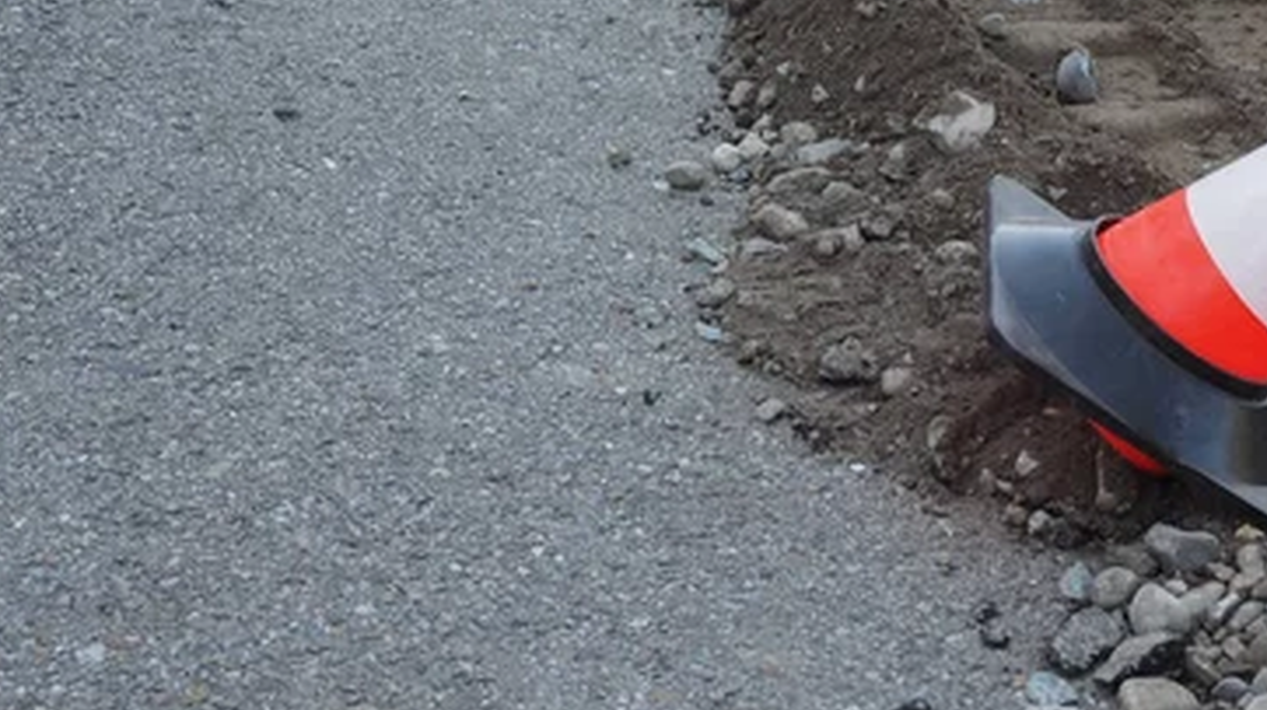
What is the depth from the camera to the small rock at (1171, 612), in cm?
303.3
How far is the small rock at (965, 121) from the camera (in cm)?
393.2
